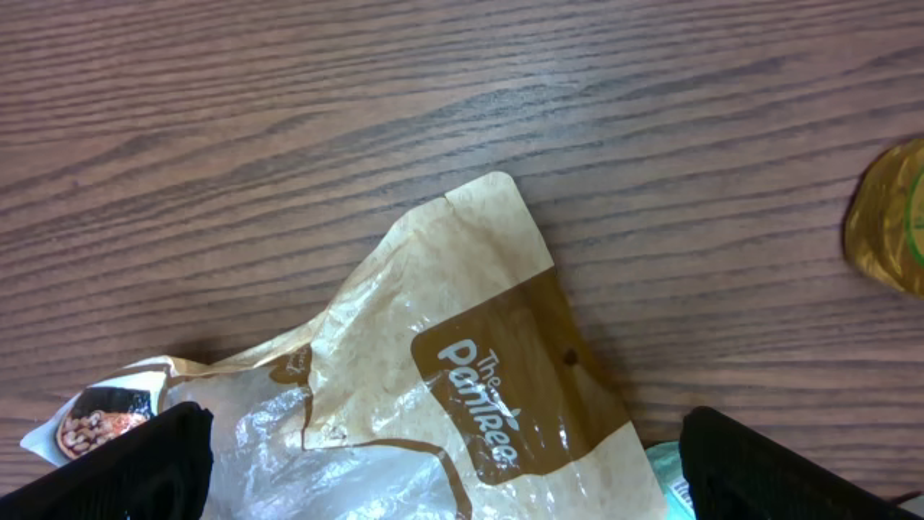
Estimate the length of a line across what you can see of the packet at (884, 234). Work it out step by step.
True size ≈ 4.8 cm
Edges: (884, 155), (884, 282)
Size in pixels = 282 − 155 = 127 px
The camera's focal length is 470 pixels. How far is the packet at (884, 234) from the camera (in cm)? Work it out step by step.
Distance from the camera = focal length × true size / size in pixels = 470 × 4.8 / 127 = 17.8 cm
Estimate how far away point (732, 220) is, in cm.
18.9
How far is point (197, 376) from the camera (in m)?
0.193
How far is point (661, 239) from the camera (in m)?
0.193
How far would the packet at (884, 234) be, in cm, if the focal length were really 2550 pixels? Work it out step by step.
Distance from the camera = focal length × true size / size in pixels = 2550 × 4.8 / 127 = 96.4 cm
